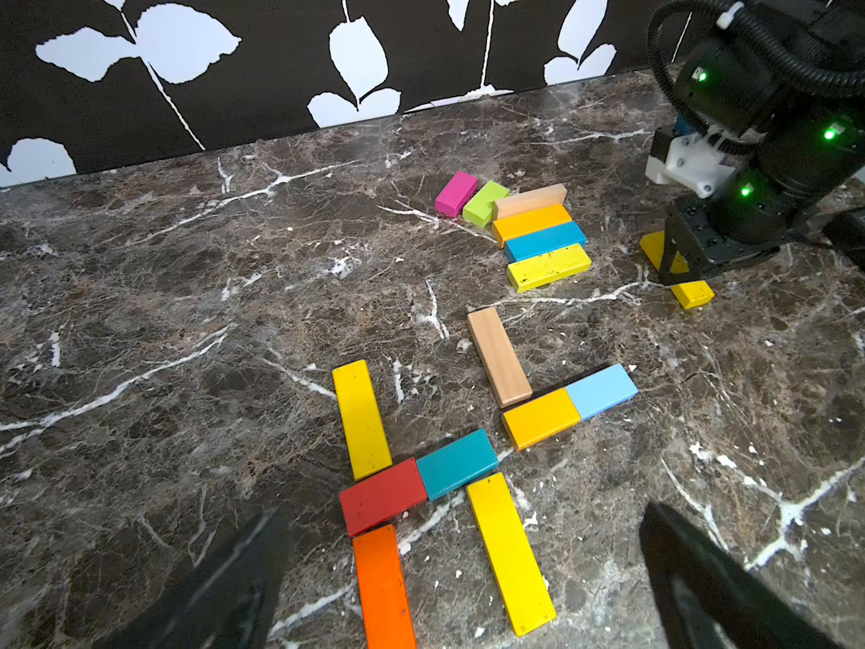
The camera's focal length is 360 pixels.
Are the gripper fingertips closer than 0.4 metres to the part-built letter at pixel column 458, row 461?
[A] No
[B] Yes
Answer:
B
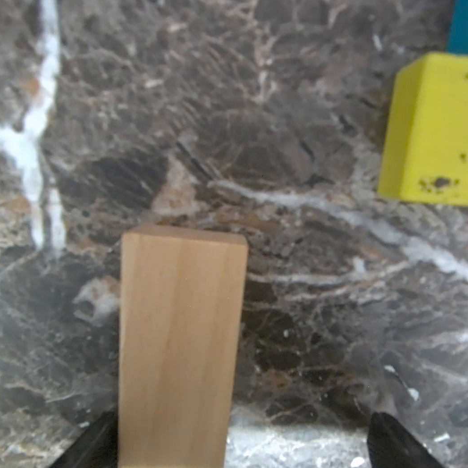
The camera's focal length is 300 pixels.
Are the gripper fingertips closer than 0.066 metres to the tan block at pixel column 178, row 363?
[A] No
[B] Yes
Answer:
B
